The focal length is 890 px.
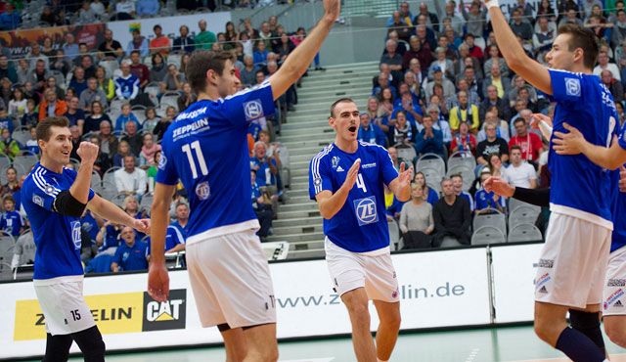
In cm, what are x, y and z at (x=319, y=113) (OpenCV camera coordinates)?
(16, -170, 2269)

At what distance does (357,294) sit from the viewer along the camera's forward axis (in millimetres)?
8266

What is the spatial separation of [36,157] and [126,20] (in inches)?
249

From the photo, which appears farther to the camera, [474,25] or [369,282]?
[474,25]

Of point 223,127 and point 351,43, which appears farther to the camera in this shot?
point 351,43

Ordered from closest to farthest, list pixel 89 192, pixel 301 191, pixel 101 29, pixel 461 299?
pixel 89 192 < pixel 461 299 < pixel 301 191 < pixel 101 29

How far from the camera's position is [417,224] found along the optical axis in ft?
53.6

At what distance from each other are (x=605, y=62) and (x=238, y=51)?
29.1 feet

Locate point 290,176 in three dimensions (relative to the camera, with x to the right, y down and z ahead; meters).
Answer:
(-0.50, -0.10, 20.47)

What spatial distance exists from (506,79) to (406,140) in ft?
9.96

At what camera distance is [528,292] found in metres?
13.4

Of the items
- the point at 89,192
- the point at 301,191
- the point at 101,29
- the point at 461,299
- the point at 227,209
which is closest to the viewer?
the point at 227,209

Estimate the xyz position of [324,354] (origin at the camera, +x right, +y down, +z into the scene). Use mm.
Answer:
(151, 2336, 12031)

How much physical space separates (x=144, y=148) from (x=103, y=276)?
628 centimetres

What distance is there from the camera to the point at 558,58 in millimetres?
6422

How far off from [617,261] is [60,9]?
22.8 metres

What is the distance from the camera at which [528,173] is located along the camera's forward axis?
1672 cm

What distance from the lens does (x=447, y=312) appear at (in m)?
13.6

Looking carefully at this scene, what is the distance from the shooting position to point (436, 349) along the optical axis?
1177cm

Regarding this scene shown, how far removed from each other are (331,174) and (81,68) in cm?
1605

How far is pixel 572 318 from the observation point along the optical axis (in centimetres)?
669

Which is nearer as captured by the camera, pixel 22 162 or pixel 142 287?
pixel 142 287

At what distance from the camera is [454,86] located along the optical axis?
805 inches
